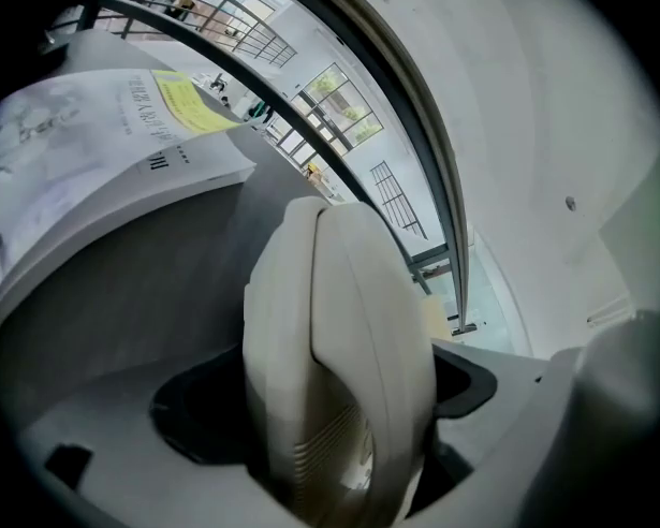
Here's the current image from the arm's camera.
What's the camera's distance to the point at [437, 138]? From where the picture was taken, the point at [437, 138] is about 24.8 centimeters away.
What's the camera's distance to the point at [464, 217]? From where the picture was taken, the point at [464, 217] is about 41.2 centimeters away.
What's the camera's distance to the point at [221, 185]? From where the picture was taken, the point at [221, 185] is about 10.6 centimeters away.
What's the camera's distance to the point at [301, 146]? From where the picture was taken, the point at [301, 146] is about 568.4 centimeters away.
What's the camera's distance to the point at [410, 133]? From where the picture was taken, the point at [410, 133] is about 25.8 centimeters away.
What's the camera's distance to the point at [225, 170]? From where the picture was taken, the point at [225, 170] is about 10.0 centimeters away.
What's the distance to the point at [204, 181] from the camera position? The estimated depth of the point at [204, 181] from the camera is 8.7 centimeters.
